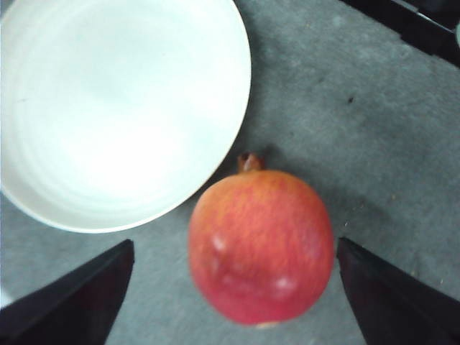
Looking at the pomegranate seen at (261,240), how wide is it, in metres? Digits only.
0.073
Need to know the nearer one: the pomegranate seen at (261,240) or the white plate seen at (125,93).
pomegranate
